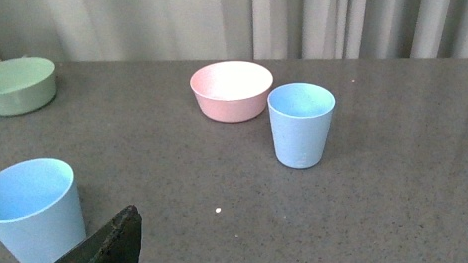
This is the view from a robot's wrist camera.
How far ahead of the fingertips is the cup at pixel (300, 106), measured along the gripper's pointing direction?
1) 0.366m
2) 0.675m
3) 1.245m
1
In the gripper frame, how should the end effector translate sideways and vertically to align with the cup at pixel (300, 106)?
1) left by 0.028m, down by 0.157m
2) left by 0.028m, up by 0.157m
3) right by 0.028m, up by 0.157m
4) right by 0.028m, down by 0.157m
4
